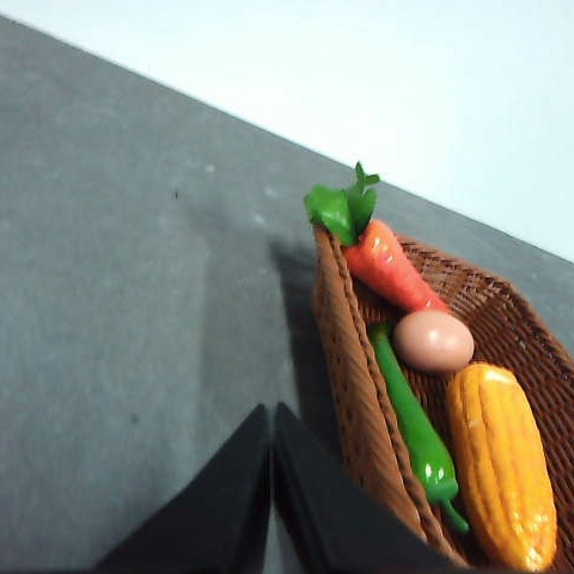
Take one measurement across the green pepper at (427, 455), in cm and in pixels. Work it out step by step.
Physical size ≈ 13.0 cm
Edges: (369, 332), (464, 532)
Apparent size = √((464 − 369)² + (532 − 332)²) = 221 px
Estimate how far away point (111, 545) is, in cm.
21.4
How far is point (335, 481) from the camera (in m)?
0.087
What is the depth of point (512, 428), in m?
0.295
